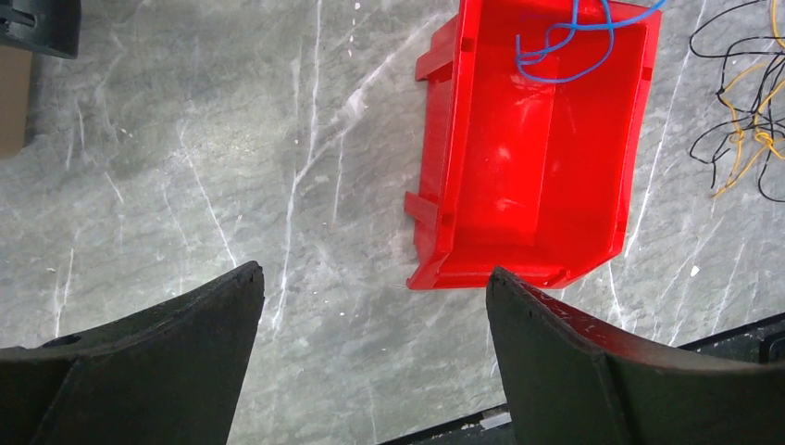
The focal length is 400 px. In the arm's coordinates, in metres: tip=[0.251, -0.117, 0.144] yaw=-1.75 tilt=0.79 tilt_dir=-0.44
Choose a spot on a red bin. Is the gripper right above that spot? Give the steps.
Red bin: at (518, 206)
Spot straight below the gripper: (334, 224)
Gap right in the image ≈ 0.140 m
Gap up in the image ≈ 0.012 m
Image right, in the arm's axes = (cos(yaw), sin(yaw)) = (cos(-1.75), sin(-1.75)) = (-0.178, -0.984)
Image up, in the arm's axes = (-sin(yaw), cos(yaw)) = (0.984, -0.178)
Move = gap right × image right + gap up × image up = 0.140 × (-0.178, -0.984) + 0.012 × (0.984, -0.178) = (-0.013, -0.140) m
Target = tip + move = (0.251, -0.117) + (-0.013, -0.140) = (0.238, -0.257) m
Distance to move = √((-0.013)² + (-0.140)²) = 0.141 m
Lined up (within 0.02 m)? 0.141 ≥ 0.02, so no
